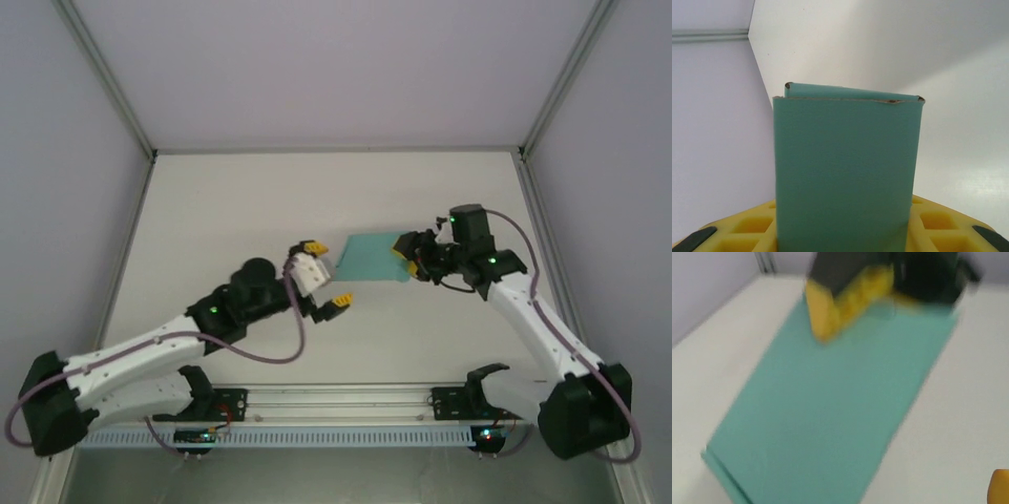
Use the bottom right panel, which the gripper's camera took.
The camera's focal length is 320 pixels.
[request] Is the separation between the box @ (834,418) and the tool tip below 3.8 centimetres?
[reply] no
